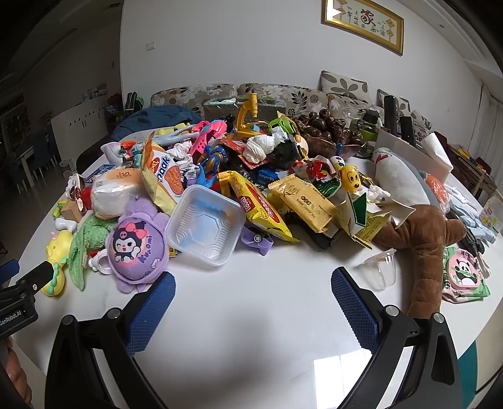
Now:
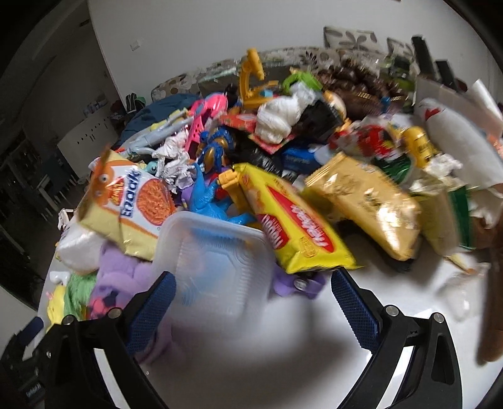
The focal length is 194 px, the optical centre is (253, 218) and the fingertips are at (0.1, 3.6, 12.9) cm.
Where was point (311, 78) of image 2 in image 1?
[289, 123]
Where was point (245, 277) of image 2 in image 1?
[223, 235]
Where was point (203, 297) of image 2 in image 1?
[194, 243]
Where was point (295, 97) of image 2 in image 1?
[273, 136]
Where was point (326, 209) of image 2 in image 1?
[279, 205]
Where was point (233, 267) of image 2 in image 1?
[217, 228]
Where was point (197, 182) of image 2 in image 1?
[199, 177]
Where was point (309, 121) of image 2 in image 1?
[278, 153]
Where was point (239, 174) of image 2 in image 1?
[230, 175]
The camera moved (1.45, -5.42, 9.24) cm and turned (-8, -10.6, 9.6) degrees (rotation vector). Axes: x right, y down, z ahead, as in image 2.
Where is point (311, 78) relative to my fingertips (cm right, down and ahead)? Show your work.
In image 1: (289, 123)
Lens distortion: too large to triangulate
Depth by eye ≈ 18.3 cm
Right of the camera ≈ 7.2 cm
Down from the camera ≈ -17.2 cm
From the fingertips = (right, down, depth) - fingertips = (7.2, -17.2, 18.3) - (0.1, 3.6, 12.9) = (7.1, -20.8, 5.4) cm
Between the fingers? no
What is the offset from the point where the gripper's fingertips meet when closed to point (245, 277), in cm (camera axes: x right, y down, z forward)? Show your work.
In image 1: (223, 235)
Lens distortion: small
With the camera's turn undone = (223, 235) rotated by (8, 10.6, -9.6) degrees = (260, 210)
Shift in y = 210 - 277 = -67 px
Pixels from centre = 210 - 218 = -8 px
Depth = (focal length × move down - pixels from centre × move ahead) / shift = (194 × (-5.42) - (-8) × 9.24) / (-67) = (-1051.48 - (-73.92)) / (-67) = -977.56 / (-67) = 14.6 cm
Right of the camera = (x - centre x) × depth / focal length = (245 - 253) × 14.6 / 194 = -0.6 cm
Down from the camera = (y - centre y) × depth / focal length = (277 - 218) × 14.6 / 194 = 4.4 cm
From the fingertips = (right, down, depth) - fingertips = (-0.6, 4.4, 14.6) - (0.1, 3.6, 12.9) = (-0.7, 0.8, 1.7) cm
Between the fingers? maybe
